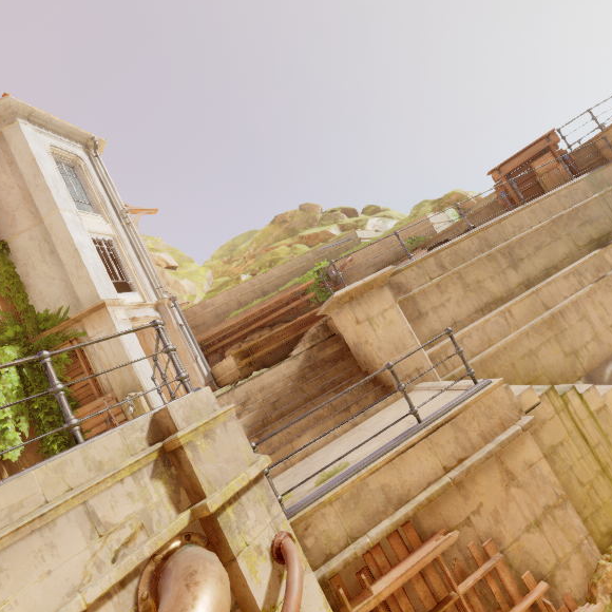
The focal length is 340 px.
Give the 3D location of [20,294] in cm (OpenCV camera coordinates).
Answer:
(-1000, -36, 1187)

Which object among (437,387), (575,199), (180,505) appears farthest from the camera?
(575,199)

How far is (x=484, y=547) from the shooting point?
172 inches

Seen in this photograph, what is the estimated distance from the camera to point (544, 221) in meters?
9.84

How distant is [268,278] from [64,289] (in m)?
8.79

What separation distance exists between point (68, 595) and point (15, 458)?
10.8m

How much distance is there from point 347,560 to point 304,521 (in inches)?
26.2

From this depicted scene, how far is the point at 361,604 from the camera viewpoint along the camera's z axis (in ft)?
12.5

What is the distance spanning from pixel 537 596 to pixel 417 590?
1.62m

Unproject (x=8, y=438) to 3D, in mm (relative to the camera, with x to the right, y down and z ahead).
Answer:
(-9105, 4083, 10225)

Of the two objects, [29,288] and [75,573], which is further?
[29,288]

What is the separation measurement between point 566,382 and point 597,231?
16.3 ft

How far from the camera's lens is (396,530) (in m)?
4.24

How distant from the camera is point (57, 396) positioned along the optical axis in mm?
3170

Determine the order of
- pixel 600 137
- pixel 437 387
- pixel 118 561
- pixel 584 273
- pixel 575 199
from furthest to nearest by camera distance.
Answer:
1. pixel 600 137
2. pixel 575 199
3. pixel 584 273
4. pixel 437 387
5. pixel 118 561

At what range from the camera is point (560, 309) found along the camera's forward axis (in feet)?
28.9

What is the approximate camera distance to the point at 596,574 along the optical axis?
4.60 metres

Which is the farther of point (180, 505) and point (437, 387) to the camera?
point (437, 387)

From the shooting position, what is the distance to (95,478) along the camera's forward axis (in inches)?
113

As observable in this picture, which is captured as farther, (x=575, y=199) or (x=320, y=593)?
(x=575, y=199)

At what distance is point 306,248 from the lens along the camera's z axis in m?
25.8

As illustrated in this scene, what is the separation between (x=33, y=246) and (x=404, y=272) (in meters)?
13.0

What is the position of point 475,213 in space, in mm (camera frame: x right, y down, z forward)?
(6916, -3732, 13905)
